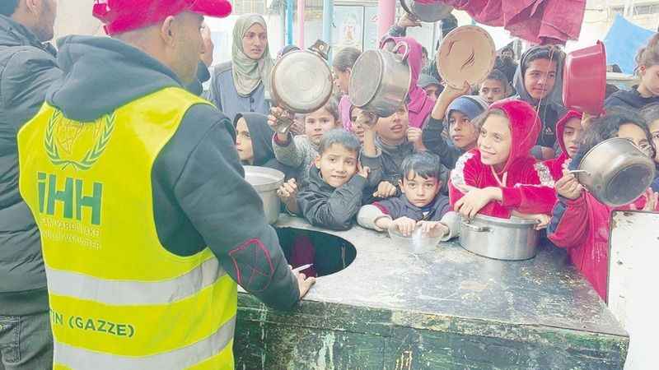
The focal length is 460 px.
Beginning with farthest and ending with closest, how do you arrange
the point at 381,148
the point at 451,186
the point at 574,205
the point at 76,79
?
the point at 381,148 → the point at 451,186 → the point at 574,205 → the point at 76,79

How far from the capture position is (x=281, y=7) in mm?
13211

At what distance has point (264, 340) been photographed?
147 centimetres

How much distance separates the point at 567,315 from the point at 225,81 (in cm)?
264

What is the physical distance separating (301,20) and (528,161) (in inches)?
382

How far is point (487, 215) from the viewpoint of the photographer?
1789mm

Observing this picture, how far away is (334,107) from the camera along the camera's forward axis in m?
2.64

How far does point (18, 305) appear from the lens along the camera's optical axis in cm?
156

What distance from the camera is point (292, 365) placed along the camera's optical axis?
1468mm

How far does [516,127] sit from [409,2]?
41.1 inches

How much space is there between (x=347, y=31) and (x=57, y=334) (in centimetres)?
1024

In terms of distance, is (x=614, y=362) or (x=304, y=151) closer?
(x=614, y=362)

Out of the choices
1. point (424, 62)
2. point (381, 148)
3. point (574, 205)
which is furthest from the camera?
point (424, 62)

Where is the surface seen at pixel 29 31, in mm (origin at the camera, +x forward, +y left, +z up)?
(1706, 1108, 567)

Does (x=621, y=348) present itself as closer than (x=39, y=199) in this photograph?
No

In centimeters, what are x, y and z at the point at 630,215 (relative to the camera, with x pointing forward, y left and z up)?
(149, -97, -10)

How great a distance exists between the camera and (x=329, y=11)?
861 cm

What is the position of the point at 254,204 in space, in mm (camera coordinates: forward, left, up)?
(1029, 166, -43)

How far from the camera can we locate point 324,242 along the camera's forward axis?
7.44 feet

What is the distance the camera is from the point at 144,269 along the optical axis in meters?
0.97

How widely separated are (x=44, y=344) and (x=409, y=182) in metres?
1.53

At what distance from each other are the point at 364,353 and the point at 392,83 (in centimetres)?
111
